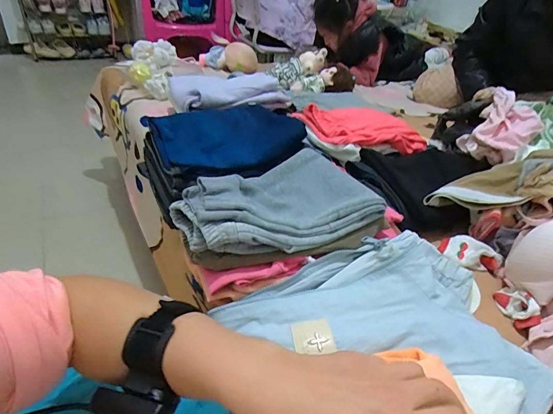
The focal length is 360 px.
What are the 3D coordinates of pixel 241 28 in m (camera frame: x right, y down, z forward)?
(-0.221, -1.135, 2.298)

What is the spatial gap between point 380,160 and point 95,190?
1211 millimetres

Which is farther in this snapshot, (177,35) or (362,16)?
(177,35)

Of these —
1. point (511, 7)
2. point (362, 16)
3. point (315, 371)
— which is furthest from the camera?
point (362, 16)

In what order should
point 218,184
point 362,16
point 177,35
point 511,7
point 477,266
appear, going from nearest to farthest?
point 218,184, point 477,266, point 511,7, point 362,16, point 177,35

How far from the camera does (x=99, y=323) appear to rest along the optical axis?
291 mm

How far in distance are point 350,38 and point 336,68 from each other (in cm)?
26.7

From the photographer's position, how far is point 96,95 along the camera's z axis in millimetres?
1342

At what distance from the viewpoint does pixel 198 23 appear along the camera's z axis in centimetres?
227.3

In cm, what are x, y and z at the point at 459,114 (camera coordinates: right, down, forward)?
(41.0, -20.8, 81.2)

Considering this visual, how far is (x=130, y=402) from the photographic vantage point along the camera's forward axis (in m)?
0.26

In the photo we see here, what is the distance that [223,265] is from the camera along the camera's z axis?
0.49 meters

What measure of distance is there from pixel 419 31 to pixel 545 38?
1119 mm

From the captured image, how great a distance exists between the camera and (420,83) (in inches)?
50.23

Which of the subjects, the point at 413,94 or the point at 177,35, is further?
the point at 177,35

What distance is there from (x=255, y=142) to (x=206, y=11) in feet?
6.25

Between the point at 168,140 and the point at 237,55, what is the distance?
0.73 meters

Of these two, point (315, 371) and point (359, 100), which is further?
point (359, 100)

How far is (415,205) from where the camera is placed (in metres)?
0.65

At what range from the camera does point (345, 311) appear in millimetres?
438

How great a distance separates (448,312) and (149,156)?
0.59 metres

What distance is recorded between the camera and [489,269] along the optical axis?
1.915 feet

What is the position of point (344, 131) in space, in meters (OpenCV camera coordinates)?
(0.149, -0.166, 0.792)
